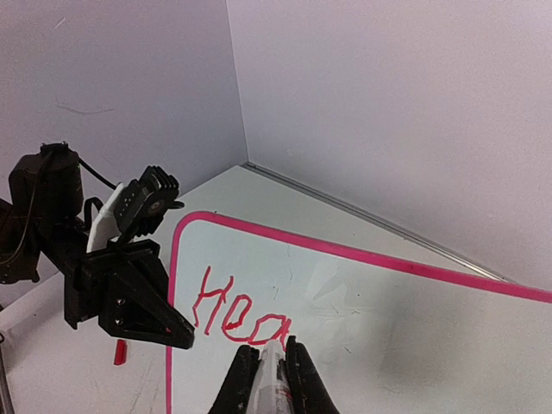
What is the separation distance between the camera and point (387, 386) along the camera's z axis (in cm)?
14.1

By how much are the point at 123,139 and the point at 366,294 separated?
574 millimetres

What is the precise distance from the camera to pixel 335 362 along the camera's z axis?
0.518ft

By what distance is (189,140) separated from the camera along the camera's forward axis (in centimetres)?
68.0

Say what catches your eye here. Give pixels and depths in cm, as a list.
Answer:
- red letters (233, 310): 19.1 cm
- white marker (274, 371): 7.6 cm

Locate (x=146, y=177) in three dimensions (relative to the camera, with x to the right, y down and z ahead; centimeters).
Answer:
(-9.2, -2.2, 20.8)

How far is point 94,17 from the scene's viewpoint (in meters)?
0.41

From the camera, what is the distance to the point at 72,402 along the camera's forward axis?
0.29 metres

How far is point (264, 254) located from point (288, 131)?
535mm

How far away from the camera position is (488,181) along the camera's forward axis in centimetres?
38.7

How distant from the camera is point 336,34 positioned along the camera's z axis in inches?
18.03

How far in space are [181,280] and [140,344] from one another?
259mm

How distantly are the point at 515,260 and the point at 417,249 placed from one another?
0.636ft

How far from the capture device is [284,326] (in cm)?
17.5

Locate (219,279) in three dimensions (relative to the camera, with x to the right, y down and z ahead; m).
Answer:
(-0.034, 0.049, 0.195)

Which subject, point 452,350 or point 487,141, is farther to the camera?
point 487,141

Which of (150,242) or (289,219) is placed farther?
(289,219)

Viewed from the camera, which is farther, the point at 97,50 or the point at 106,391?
the point at 97,50
